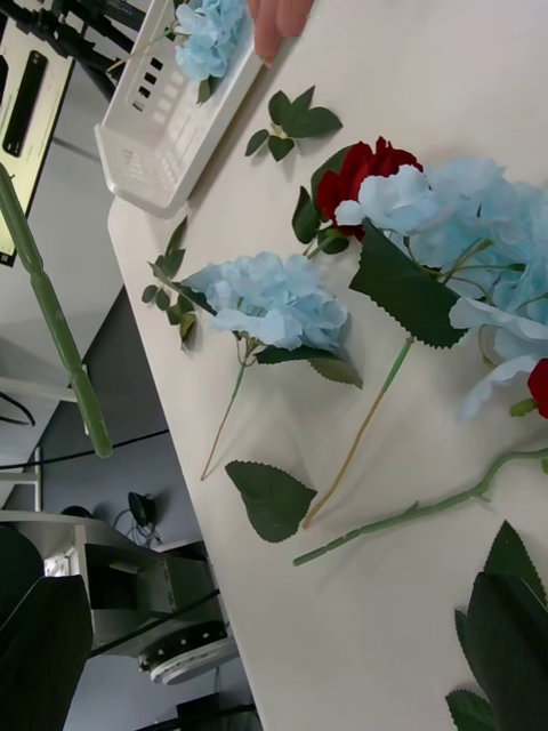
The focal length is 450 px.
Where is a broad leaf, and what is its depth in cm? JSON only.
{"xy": [274, 504], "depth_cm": 42.0}
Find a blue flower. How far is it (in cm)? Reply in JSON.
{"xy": [265, 298], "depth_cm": 39.4}
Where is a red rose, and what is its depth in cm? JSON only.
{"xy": [360, 161], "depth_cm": 35.3}
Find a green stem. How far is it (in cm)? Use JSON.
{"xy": [484, 486], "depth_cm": 29.3}
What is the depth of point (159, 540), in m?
2.116
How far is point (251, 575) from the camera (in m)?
0.450
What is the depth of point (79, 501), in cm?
301.7
